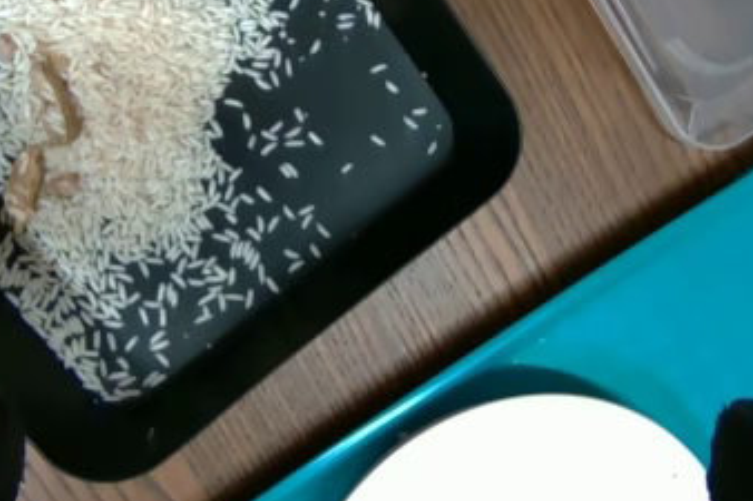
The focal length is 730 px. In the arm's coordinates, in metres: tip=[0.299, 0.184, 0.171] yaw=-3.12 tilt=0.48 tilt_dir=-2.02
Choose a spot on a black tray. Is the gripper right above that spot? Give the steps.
Black tray: at (108, 439)
Spot straight below the gripper: (259, 248)
Offset right in the picture ~ -0.052 m
Offset up in the picture ~ -0.061 m
Picture right, in the arm's axes = (cos(yaw), sin(yaw)) = (cos(-3.12), sin(-3.12)) = (-1.000, -0.022)
Picture up, in the arm's axes = (-sin(yaw), cos(yaw)) = (0.022, -1.000)
Move = offset right * picture right + offset up * picture up = -0.052 * (-1.000, -0.022) + (-0.061) * (0.022, -1.000) = (0.051, 0.062) m
Target = tip + move = (0.299, 0.184) + (0.051, 0.062) = (0.350, 0.246) m
Length of the move = sqrt(0.051**2 + 0.062**2) = 0.080 m
Lined up (within 0.02 m)? 0.080 >= 0.02, so no
